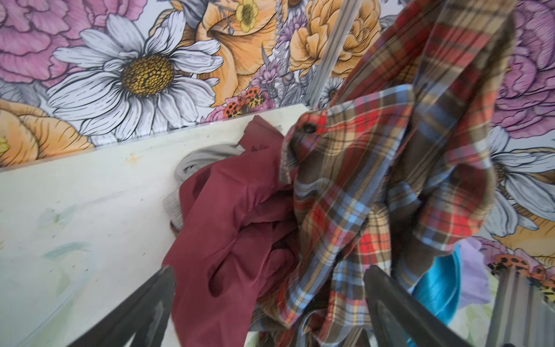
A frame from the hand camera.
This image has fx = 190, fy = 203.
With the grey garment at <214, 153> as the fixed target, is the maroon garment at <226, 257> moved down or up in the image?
up
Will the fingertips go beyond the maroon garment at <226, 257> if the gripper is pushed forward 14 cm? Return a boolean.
true
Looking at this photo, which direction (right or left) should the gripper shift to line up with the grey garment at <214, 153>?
left
